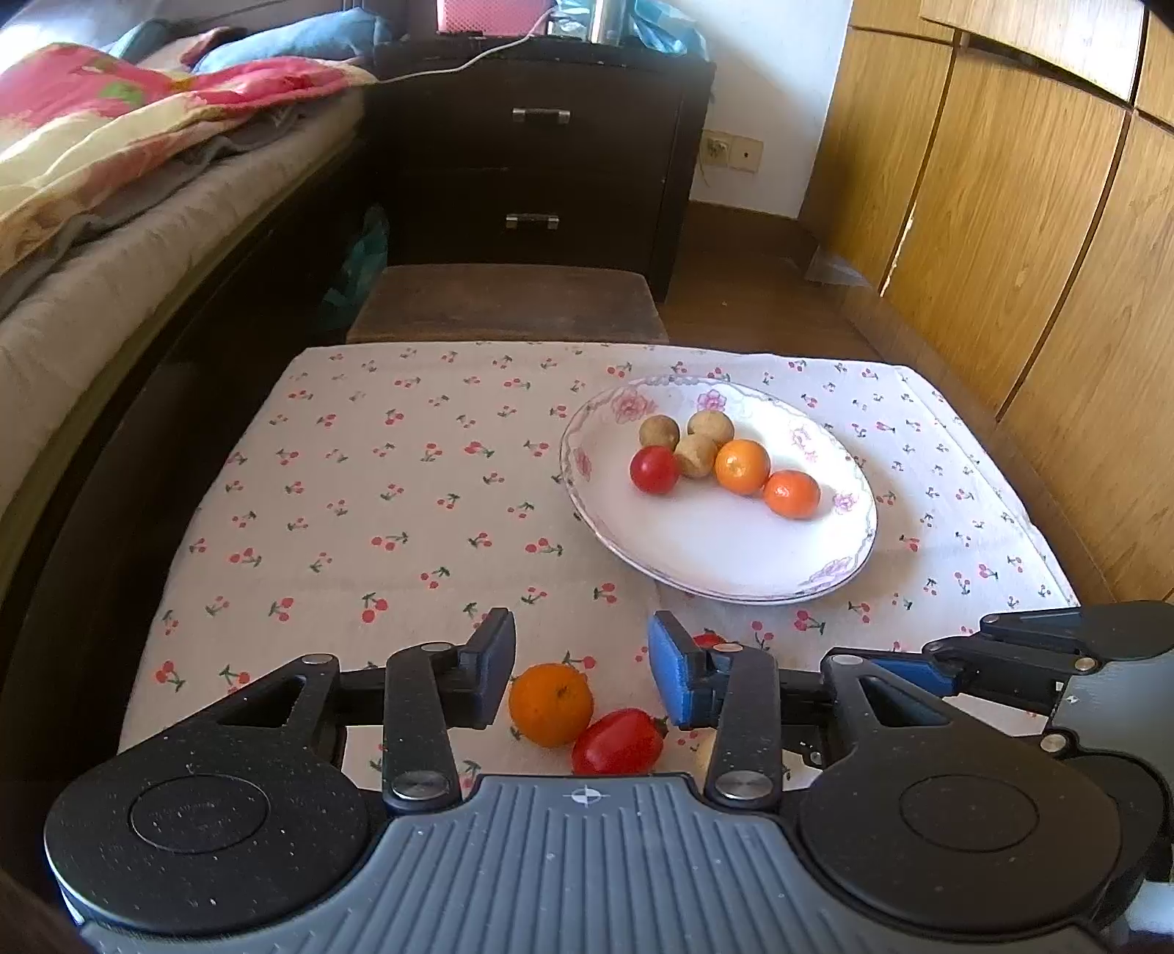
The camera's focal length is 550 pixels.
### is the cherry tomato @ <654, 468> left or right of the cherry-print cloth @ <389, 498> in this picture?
right

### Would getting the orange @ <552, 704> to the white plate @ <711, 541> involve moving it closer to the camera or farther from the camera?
farther

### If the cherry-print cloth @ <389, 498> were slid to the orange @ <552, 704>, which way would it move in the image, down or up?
down

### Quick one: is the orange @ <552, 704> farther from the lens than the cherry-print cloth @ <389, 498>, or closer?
closer

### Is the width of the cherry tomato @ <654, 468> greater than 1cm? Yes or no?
yes

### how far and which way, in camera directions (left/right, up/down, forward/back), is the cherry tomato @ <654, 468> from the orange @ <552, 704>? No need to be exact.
5cm to the right; 10cm up; 11cm forward

